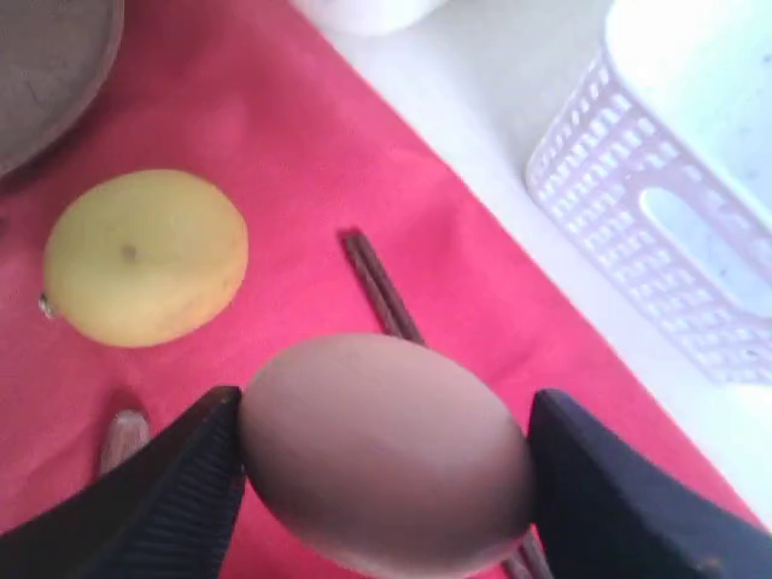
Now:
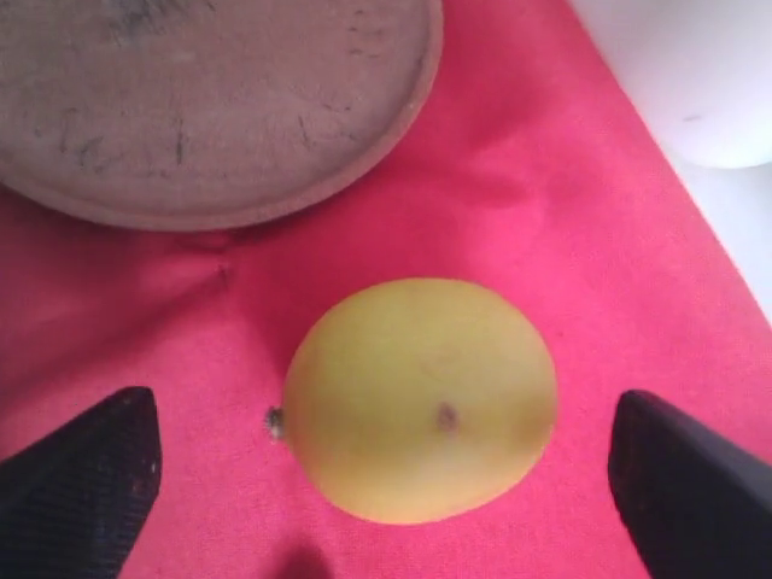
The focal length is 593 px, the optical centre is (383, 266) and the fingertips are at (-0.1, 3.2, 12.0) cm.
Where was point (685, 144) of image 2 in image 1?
[341, 19]
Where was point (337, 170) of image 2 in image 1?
[59, 117]
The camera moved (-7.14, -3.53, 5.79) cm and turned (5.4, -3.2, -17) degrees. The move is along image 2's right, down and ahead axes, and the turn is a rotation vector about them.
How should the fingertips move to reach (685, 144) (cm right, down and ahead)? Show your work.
Same point in image 1: (341, 19)
Lens distortion: small
Corrected for the turn = (341, 19) rotated by (-5.4, 3.2, 17) degrees = (438, 85)
Shift in x = 438 - 685 = -247 px
Pixels from centre = 438 - 383 = 55 px
Depth = (focal length * move right - pixels from centre * move ahead) / shift = (593 * (-7.14) - 55 * 5.79) / (-247) = (-4234.02 - 318.45) / (-247) = -4552.47 / (-247) = 18.4 cm
Right of the camera = (x - centre x) * depth / focal length = (685 - 383) * 18.4 / 593 = 9.4 cm
Down from the camera = (y - centre y) * depth / focal length = (144 - 266) * 18.4 / 593 = -3.8 cm
From the fingertips = (right, down, depth) - fingertips = (9.4, -3.8, 18.4) - (-0.1, 3.2, 12.0) = (9.5, -7.0, 6.4) cm
Between the fingers? no
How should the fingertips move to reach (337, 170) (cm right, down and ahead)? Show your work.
Same point in image 1: (59, 117)
Lens distortion: small
Corrected for the turn = (59, 117) rotated by (-5.4, 3.2, 17) degrees = (154, 99)
Shift in x = 154 - 337 = -183 px
Pixels from centre = 154 - 383 = -229 px
Depth = (focal length * move right - pixels from centre * move ahead) / shift = (593 * (-7.14) - (-229) * 5.79) / (-183) = (-4234.02 - (-1325.91)) / (-183) = -2908.11 / (-183) = 15.9 cm
Right of the camera = (x - centre x) * depth / focal length = (337 - 383) * 15.9 / 593 = -1.2 cm
Down from the camera = (y - centre y) * depth / focal length = (170 - 266) * 15.9 / 593 = -2.6 cm
From the fingertips = (right, down, depth) - fingertips = (-1.2, -2.6, 15.9) - (-0.1, 3.2, 12.0) = (-1.1, -5.8, 3.9) cm
Between the fingers? no
